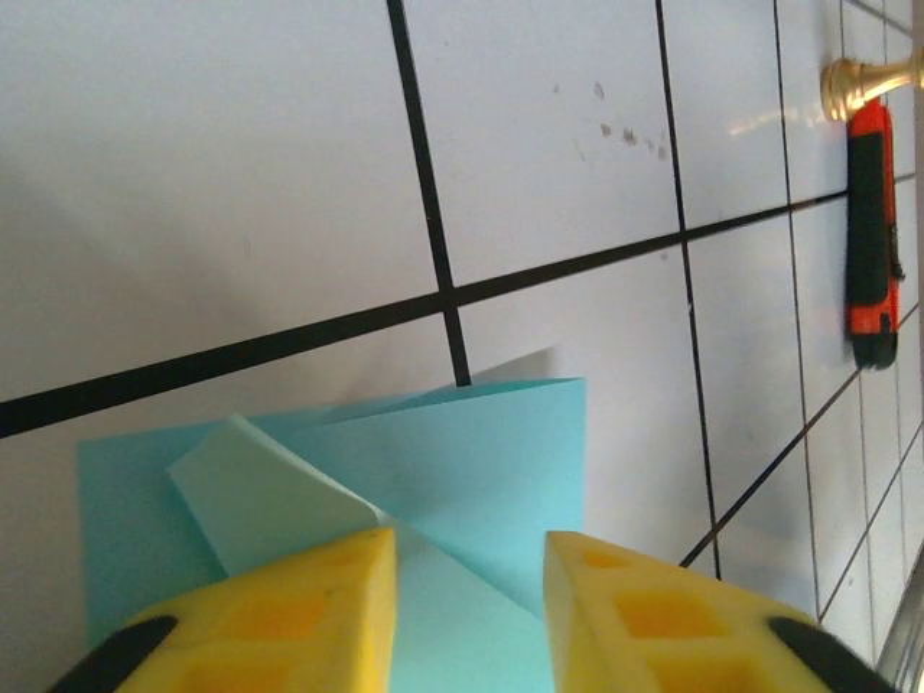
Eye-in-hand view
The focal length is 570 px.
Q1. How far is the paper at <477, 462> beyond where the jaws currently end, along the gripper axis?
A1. About 2.2 centimetres.

